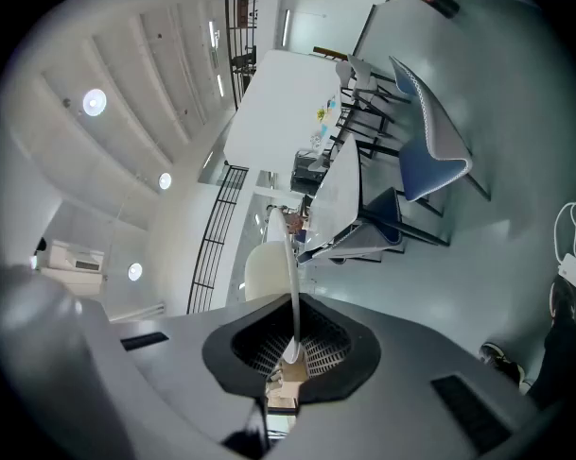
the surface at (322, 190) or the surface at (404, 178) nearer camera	surface at (404, 178)
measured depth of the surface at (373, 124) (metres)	1.72
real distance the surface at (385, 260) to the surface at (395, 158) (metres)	1.13
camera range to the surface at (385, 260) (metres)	1.20
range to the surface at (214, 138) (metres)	5.66
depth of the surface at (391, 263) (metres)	1.11
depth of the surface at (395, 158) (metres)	1.25
